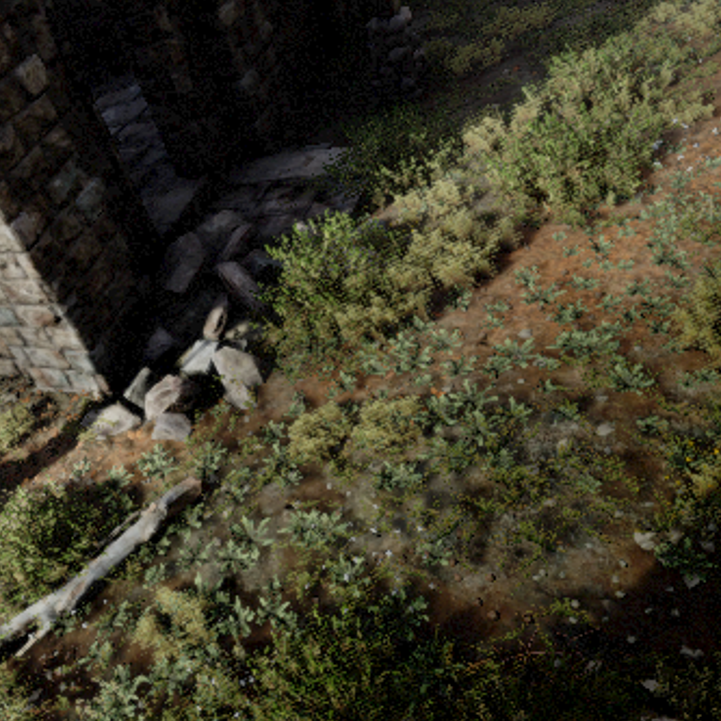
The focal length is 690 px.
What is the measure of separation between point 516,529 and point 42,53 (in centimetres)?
648

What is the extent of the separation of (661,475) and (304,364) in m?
3.33

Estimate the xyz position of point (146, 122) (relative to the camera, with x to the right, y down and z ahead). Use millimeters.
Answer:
(-4097, -4510, 12734)

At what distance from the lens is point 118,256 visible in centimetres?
754

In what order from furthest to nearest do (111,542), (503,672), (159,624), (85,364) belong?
(85,364)
(111,542)
(159,624)
(503,672)

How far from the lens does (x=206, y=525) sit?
6011mm

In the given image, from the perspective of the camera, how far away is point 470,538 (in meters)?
5.36

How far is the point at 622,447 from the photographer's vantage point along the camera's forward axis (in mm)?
5661

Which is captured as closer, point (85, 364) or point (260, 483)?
point (260, 483)

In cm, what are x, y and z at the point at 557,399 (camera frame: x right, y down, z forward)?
(157, 33, 612)

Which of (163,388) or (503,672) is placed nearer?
(503,672)

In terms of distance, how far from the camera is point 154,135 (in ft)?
39.8

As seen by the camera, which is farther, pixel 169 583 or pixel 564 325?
pixel 564 325

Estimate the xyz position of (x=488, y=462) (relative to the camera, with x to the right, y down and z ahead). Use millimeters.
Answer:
(962, 813, 5721)

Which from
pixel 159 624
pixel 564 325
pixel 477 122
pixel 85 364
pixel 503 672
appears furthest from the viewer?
pixel 477 122

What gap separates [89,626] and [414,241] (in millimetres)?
5072

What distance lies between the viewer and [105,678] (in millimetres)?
5170

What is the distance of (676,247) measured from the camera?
23.1 feet

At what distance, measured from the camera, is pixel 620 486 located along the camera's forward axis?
17.8 ft

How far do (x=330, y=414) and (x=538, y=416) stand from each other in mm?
1756

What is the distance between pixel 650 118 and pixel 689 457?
15.6ft

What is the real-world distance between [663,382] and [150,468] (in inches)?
179

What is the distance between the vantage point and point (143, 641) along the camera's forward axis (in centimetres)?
525
